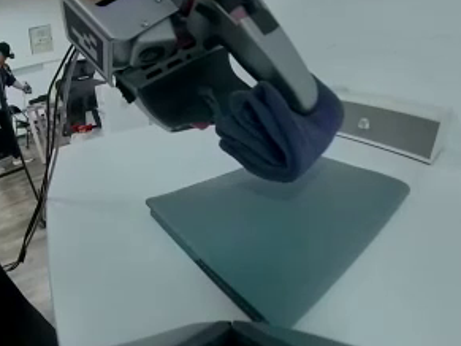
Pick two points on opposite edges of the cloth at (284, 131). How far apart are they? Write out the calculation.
True size ≈ 8.7 cm
Endpoints: (215, 130), (336, 133)
Size in pixels = √((336 - 215)² + (133 - 130)²) = 121 px
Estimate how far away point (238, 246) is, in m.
0.150
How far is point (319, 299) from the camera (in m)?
0.121
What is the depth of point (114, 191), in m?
0.233
